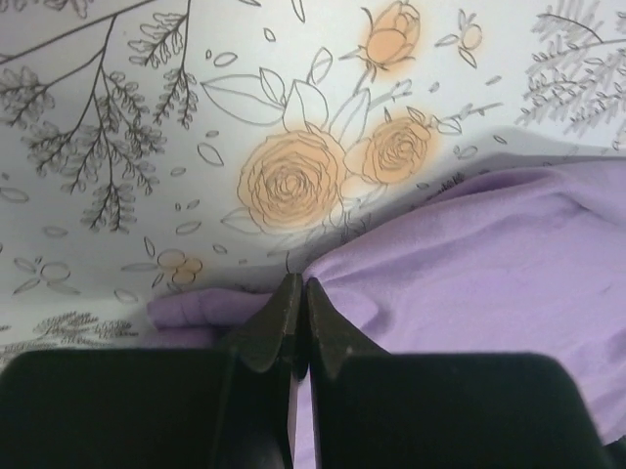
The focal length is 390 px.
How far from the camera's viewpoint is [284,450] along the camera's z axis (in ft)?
0.243

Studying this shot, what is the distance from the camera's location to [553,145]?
167 mm

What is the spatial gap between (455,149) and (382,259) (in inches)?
2.05

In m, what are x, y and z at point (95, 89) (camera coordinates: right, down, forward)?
(-0.055, -0.039, 0.100)

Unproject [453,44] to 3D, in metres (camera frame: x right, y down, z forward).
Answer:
(0.049, -0.064, 0.126)

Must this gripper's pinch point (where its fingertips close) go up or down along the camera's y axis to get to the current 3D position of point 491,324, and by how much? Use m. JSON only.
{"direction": "down", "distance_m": 0.033}

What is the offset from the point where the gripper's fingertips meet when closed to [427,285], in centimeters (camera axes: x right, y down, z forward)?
(5.8, 0.4, 2.9)

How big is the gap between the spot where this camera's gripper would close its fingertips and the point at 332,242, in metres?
0.022

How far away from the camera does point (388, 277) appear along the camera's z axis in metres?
0.166

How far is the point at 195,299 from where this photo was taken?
14.6 centimetres

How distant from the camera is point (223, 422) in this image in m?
0.031

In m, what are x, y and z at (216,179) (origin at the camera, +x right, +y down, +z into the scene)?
(-0.029, -0.019, 0.125)

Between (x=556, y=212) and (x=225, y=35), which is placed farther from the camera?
(x=556, y=212)

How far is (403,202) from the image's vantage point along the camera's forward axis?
158 mm

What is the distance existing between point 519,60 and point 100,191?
15.0 cm

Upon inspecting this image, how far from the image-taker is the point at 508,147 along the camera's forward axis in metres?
0.159

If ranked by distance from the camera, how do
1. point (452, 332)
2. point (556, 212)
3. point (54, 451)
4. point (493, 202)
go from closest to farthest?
1. point (54, 451)
2. point (493, 202)
3. point (556, 212)
4. point (452, 332)

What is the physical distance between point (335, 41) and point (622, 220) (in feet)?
0.591

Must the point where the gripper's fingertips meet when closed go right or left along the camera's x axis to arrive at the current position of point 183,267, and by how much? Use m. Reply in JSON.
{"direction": "left", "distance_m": 0.043}

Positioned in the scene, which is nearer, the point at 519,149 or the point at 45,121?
the point at 45,121

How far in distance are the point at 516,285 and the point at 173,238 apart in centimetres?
18.0

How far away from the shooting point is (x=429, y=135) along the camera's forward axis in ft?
0.468

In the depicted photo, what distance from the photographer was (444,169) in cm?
15.5

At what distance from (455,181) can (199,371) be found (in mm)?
151

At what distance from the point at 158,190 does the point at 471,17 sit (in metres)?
0.115

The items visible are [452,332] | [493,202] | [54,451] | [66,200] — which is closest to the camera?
[54,451]

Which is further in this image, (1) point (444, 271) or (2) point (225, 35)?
(1) point (444, 271)
